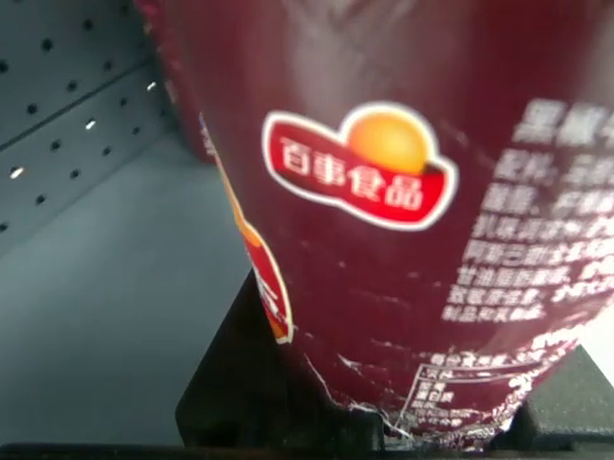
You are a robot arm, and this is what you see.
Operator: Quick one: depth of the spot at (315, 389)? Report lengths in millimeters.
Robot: Roughly 68 mm.
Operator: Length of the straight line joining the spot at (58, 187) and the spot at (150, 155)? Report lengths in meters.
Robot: Estimated: 0.062 m.
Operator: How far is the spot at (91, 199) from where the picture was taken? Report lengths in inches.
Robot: I'd say 10.8 in.
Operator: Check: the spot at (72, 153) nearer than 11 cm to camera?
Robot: no
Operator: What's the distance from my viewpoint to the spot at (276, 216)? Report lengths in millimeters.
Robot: 47 mm.
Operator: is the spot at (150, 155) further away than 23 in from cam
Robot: no
